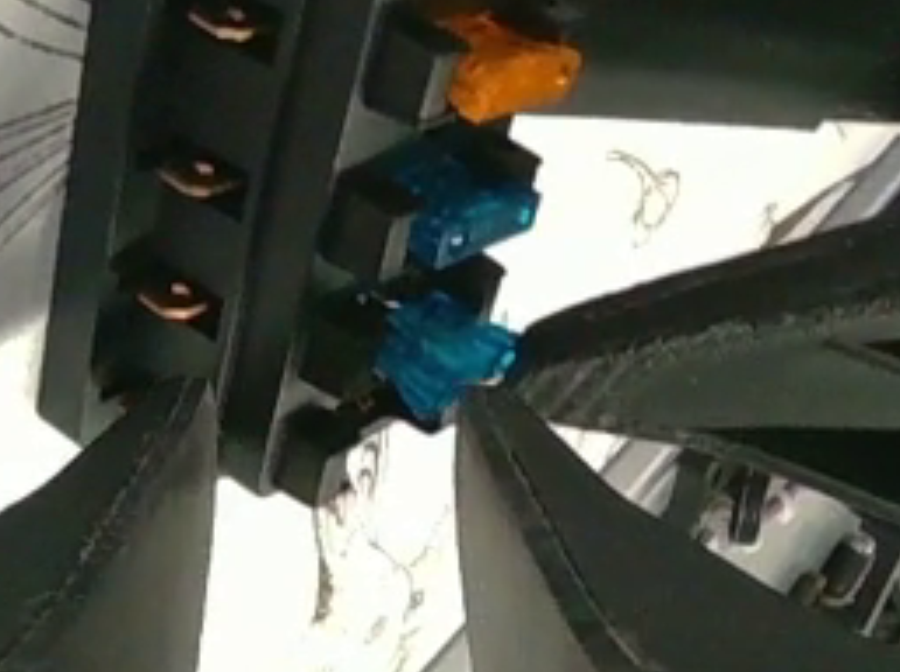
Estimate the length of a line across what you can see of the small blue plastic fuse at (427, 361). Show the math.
Actual span: about 1.1 cm
Edge pixels: (399, 389), (474, 315)
Span in the image = sqrt((474 - 399)^2 + (389 - 315)^2) = 105 px
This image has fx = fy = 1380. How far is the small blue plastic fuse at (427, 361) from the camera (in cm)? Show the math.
Distance = focal length * actual span / span in the image = 1380 * 1.1 / 105 = 14.5 cm
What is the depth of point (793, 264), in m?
0.14
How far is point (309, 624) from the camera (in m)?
0.26
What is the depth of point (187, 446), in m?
0.13
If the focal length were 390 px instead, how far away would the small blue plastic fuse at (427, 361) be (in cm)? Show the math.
Distance = focal length * actual span / span in the image = 390 * 1.1 / 105 = 4.1 cm
